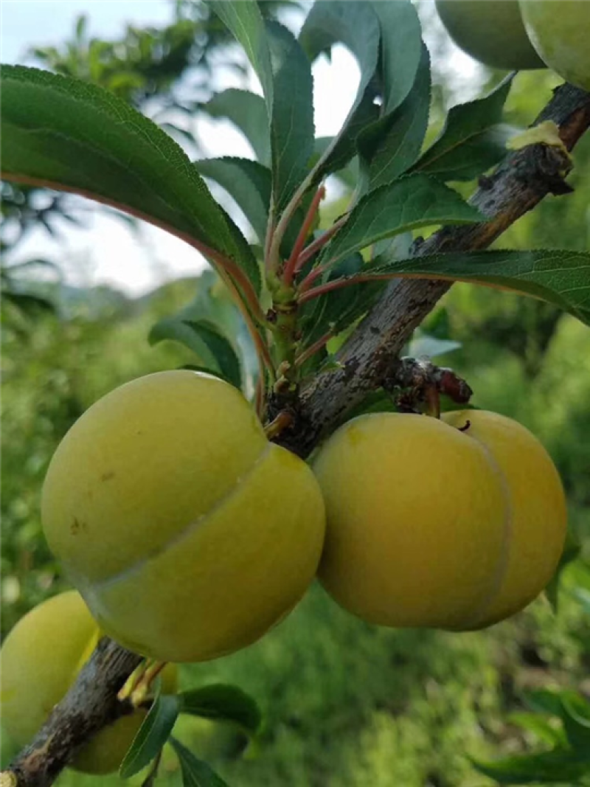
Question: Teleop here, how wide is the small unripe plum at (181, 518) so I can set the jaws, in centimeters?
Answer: Maybe 4.8 cm.

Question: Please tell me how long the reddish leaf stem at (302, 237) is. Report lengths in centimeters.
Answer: Probably 2.0 cm.

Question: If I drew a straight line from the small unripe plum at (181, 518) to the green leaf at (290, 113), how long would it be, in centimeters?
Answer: About 8.6 cm.

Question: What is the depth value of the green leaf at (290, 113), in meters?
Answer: 0.233 m or so.

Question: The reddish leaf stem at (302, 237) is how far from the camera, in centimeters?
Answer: Somewhere near 22.9 cm.

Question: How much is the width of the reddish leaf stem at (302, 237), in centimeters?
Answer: It's about 0.2 cm across.

